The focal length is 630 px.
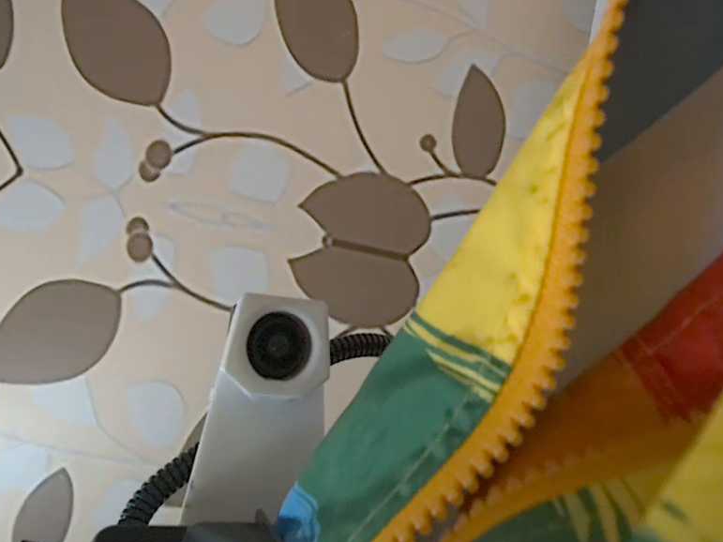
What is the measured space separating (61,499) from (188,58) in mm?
443

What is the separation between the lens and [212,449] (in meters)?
0.225

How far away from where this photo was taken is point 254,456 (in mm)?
226

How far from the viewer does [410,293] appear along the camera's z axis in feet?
2.171

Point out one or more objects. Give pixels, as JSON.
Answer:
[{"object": "parted tooth rows", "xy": [581, 205]}]

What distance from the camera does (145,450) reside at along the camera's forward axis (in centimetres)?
67.1

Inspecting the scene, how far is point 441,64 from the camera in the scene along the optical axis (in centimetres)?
65.8

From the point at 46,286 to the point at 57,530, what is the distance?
0.233 m

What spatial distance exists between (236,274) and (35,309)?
207 mm

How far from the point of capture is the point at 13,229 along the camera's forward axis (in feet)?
2.197

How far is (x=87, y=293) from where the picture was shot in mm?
669

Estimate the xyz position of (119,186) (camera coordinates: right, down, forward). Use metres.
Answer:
(-0.246, -0.084, 0.667)

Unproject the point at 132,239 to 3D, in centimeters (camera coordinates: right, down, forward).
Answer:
(-23.2, -3.2, 66.7)

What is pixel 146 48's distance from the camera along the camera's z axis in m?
0.665

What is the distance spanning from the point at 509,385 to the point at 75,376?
65.1 cm
